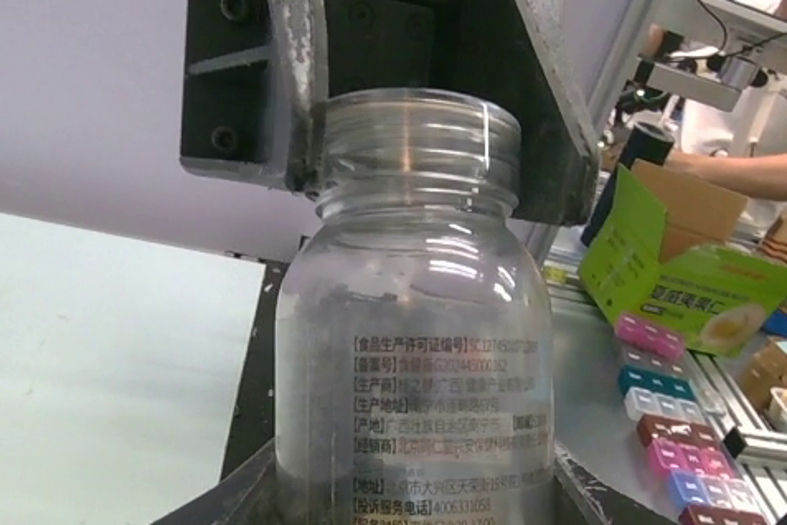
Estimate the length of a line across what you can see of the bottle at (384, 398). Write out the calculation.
Real span: about 5.0 cm
Opposite edges: (276, 398), (551, 398)
Span in the image = 551 - 276 = 275 px
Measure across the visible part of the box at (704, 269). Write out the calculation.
Real span: about 25.7 cm
Opposite edges: (603, 229), (782, 300)
Span in the image = sqrt((782 - 603)^2 + (300 - 229)^2) = 193 px
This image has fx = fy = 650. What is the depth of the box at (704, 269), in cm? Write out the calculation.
Distance from the camera = focal length * real span / span in the image = 650 * 25.7 / 193 = 86.6 cm
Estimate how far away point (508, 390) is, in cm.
11.1
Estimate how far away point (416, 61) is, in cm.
17.3
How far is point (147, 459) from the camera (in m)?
0.508
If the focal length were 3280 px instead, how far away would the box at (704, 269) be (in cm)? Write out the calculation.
Distance from the camera = focal length * real span / span in the image = 3280 * 25.7 / 193 = 436.8 cm
